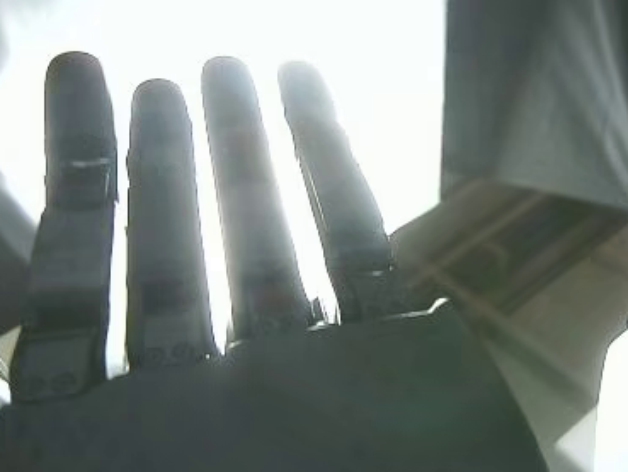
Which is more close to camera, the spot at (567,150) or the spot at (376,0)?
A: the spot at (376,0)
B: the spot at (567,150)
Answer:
A
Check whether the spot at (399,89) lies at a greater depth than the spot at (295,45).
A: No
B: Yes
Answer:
B
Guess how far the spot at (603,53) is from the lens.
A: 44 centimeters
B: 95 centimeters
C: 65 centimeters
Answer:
C
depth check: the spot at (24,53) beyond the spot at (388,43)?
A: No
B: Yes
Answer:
A
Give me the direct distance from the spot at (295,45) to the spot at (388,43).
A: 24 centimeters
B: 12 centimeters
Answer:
B
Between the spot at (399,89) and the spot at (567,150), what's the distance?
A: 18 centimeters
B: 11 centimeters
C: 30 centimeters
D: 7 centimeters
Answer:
C
